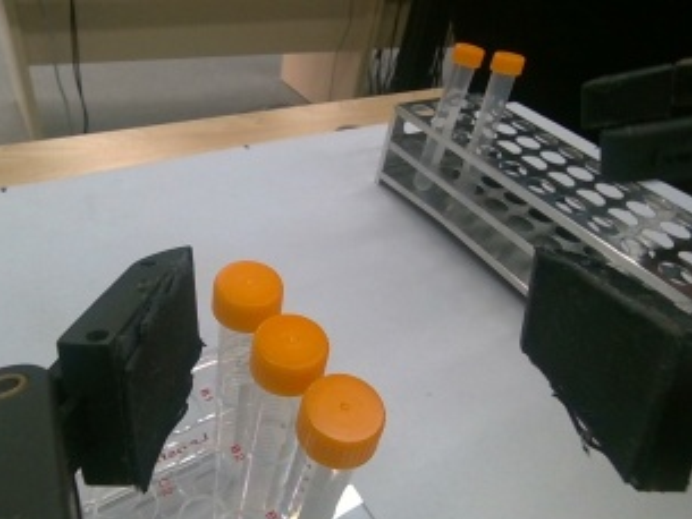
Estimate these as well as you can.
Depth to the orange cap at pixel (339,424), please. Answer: 11.4 cm
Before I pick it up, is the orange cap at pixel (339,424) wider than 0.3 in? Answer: yes
